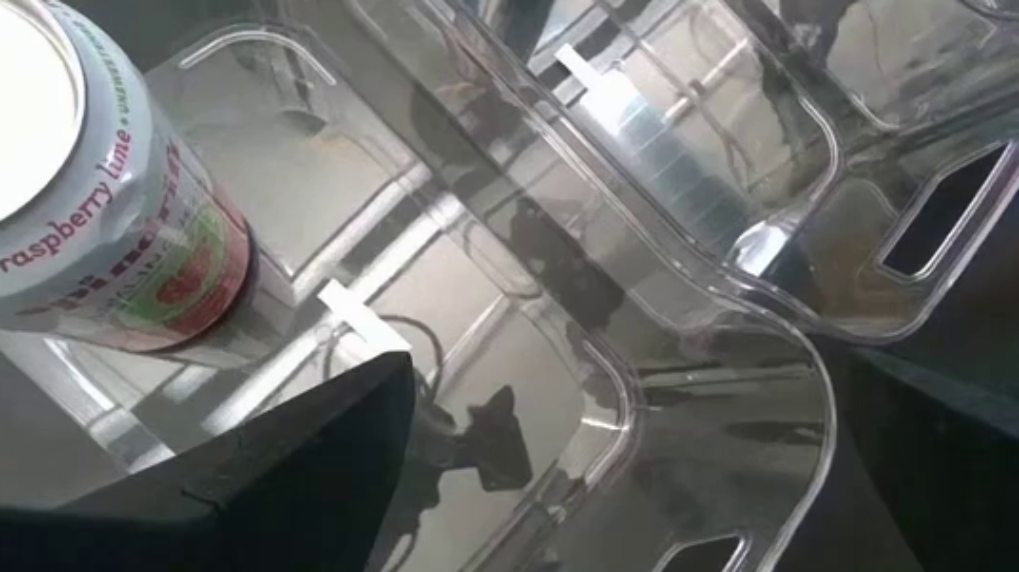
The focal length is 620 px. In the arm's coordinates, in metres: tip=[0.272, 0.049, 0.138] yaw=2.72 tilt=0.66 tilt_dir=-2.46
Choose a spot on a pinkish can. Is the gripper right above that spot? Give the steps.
Pinkish can: at (105, 249)
Going straight down, the gripper lands at: (478, 402)
Gap right in the picture ≈ -0.094 m
Gap up in the picture ≈ 0.026 m
Picture right, in the arm's axes = (cos(yaw), sin(yaw)) = (cos(2.72), sin(2.72)) = (-0.912, 0.409)
Picture up, in the arm's axes = (-sin(yaw), cos(yaw)) = (-0.409, -0.912)
Move = gap right · picture right + gap up · picture up = -0.094 · (-0.912, 0.409) + 0.026 · (-0.409, -0.912) = (0.075, -0.062) m
New position = tip + move = (0.272, 0.049) + (0.075, -0.062) = (0.347, -0.013) m
Distance to move = √(0.075² + (-0.062)²) = 0.097 m
Lined up (within 0.02 m)? 0.097 ≥ 0.02, so no
